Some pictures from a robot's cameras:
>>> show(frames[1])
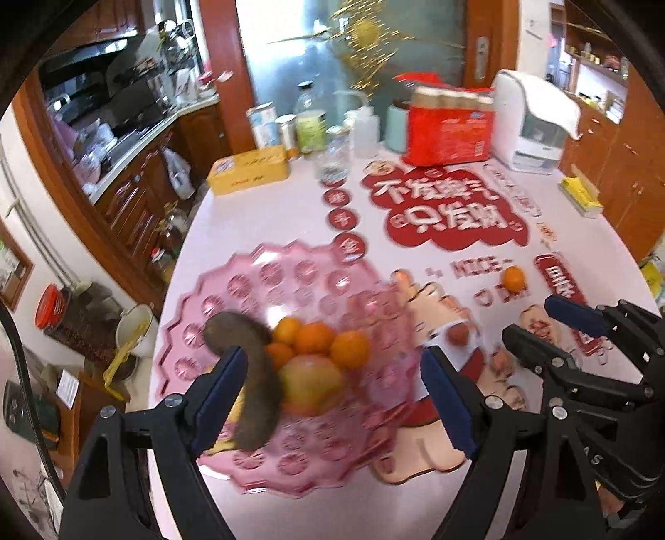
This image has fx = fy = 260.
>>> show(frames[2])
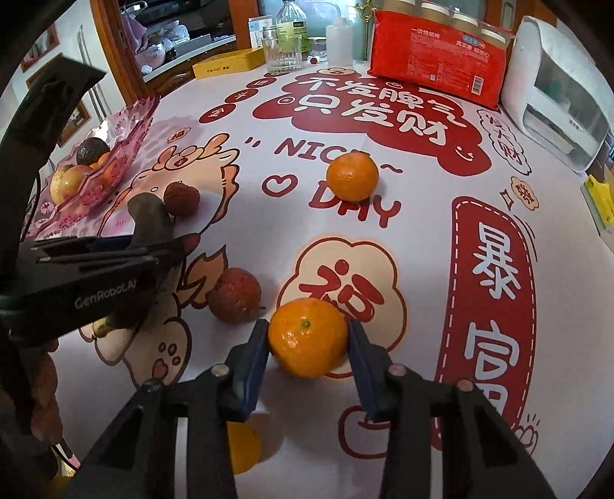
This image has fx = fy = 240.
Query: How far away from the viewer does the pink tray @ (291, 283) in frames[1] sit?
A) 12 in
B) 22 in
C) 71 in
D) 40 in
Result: A
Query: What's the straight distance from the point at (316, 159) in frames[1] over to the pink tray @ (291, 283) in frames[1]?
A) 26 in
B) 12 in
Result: B
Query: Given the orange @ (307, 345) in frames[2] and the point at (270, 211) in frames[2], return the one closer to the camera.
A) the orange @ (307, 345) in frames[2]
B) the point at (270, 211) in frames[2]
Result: A
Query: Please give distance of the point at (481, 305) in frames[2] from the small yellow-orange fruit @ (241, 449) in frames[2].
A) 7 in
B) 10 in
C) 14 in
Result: A
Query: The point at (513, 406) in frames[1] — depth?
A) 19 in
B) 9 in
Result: B
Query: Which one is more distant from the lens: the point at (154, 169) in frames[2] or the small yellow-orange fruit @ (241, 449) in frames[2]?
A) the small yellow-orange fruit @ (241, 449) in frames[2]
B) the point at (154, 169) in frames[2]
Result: B
